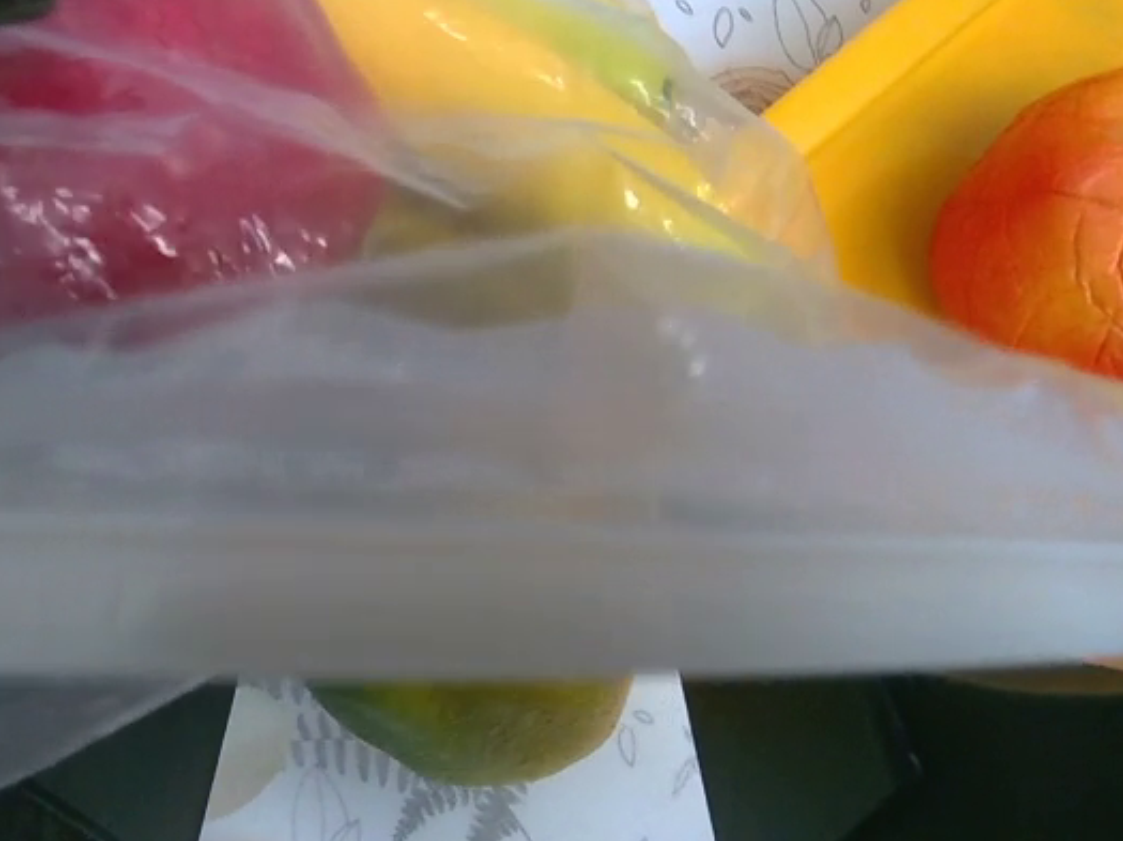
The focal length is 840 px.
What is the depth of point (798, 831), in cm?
8.6
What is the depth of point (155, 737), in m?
0.098
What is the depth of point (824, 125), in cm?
15.3
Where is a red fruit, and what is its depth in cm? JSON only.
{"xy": [1044, 234], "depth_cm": 16.3}
